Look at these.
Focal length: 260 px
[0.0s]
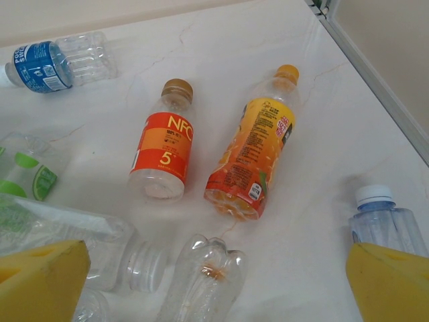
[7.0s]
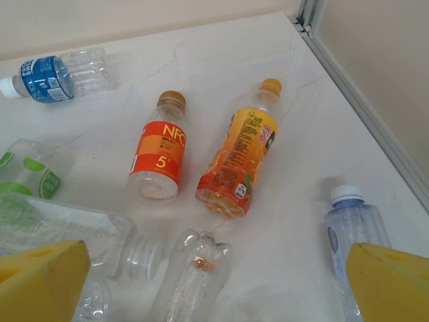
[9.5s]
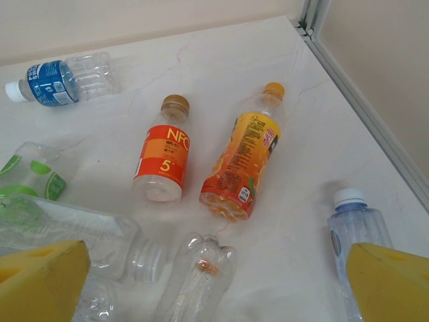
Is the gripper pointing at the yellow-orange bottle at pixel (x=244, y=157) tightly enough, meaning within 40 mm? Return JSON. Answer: {"answer": false}
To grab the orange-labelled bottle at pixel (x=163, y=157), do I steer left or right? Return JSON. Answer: {"answer": "left"}
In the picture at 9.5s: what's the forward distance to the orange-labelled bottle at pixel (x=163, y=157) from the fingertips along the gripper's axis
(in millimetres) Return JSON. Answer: {"answer_mm": 201}
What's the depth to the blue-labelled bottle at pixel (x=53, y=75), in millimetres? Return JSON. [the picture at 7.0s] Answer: {"answer_mm": 378}
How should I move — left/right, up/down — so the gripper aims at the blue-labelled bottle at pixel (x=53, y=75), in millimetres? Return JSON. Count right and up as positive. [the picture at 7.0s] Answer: {"right_mm": -235, "up_mm": 13}
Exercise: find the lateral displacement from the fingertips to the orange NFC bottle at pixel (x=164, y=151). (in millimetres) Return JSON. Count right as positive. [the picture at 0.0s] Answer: {"right_mm": -52}
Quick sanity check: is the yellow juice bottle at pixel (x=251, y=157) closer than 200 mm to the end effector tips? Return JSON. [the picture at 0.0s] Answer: {"answer": true}
